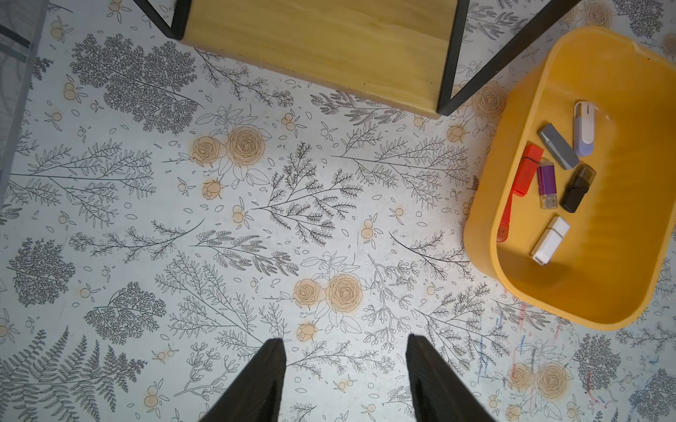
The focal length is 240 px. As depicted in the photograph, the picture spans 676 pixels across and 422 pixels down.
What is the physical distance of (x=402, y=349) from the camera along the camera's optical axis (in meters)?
0.26

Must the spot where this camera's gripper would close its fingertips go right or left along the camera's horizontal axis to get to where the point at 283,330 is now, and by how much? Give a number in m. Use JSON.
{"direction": "left", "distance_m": 0.060}

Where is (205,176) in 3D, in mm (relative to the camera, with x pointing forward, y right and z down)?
(245, -140, -34)

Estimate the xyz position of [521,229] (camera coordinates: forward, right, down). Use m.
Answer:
(0.270, 0.205, 0.019)

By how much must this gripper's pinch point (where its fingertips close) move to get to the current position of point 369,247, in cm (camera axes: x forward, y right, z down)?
(16.2, 3.1, -1.4)

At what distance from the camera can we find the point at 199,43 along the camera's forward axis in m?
0.24

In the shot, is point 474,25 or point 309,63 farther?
point 474,25

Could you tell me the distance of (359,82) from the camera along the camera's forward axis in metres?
0.25

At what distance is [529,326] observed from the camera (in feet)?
0.89

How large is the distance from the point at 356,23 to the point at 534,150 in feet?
0.76

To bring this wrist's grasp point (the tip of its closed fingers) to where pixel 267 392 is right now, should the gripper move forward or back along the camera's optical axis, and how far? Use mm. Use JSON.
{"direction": "back", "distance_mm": 18}

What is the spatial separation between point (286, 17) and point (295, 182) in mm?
159

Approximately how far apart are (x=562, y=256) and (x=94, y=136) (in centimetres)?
51.5

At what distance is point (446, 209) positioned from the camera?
0.27 m

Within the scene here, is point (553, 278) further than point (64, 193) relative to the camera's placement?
Yes

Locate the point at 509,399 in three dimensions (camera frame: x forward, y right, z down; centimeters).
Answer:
(26.8, 19.0, 19.9)

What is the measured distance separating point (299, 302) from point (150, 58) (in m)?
0.28

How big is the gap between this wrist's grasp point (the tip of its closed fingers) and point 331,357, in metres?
0.18

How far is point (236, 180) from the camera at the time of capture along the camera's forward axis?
0.25m

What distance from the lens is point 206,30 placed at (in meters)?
0.24

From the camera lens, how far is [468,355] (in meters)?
0.27

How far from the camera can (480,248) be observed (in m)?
0.22

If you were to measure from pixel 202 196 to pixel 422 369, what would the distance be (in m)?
0.24

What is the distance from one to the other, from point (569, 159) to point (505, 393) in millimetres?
257

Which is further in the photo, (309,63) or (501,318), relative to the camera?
(501,318)
